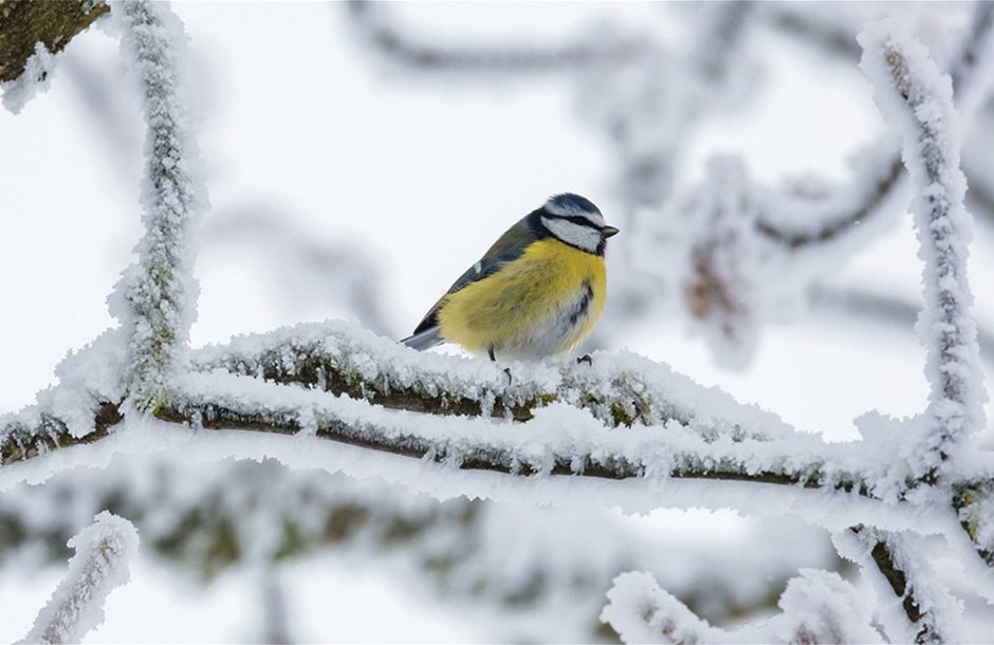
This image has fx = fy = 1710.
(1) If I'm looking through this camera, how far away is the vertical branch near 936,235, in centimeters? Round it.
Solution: 71 centimeters
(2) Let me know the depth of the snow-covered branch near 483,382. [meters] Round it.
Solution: 0.82 meters
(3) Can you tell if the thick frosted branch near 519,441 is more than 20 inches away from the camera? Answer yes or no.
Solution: Yes
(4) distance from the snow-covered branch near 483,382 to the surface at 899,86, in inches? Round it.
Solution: 9 inches
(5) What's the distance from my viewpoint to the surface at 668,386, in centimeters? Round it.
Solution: 84 centimeters
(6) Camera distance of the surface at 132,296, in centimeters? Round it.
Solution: 67 centimeters
